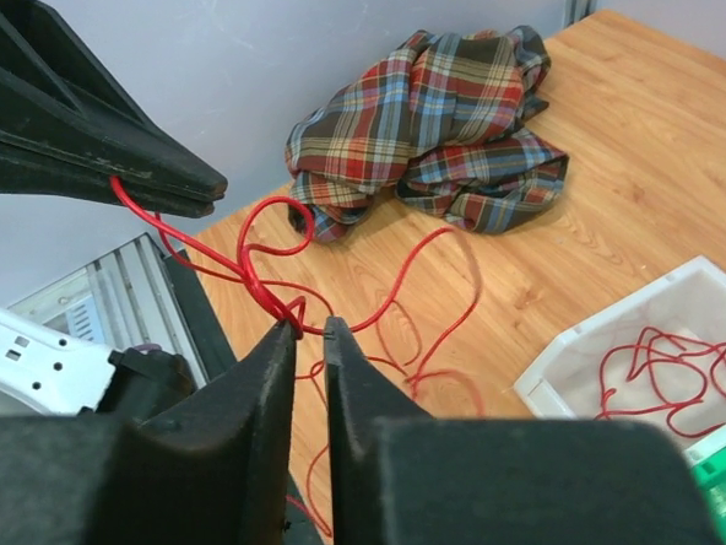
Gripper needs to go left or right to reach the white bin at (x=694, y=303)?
right

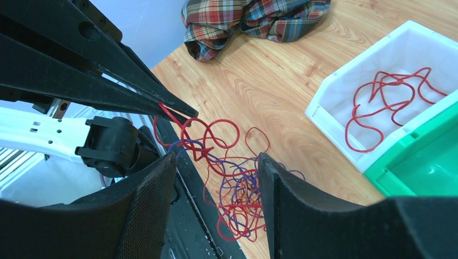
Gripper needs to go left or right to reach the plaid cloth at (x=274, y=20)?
right

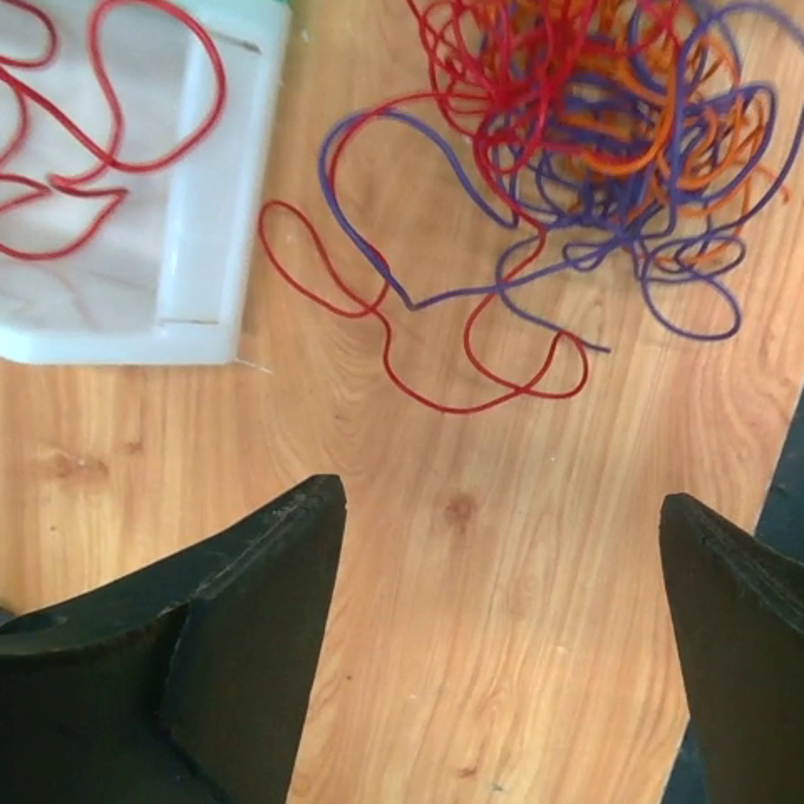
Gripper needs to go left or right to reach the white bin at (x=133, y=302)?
left

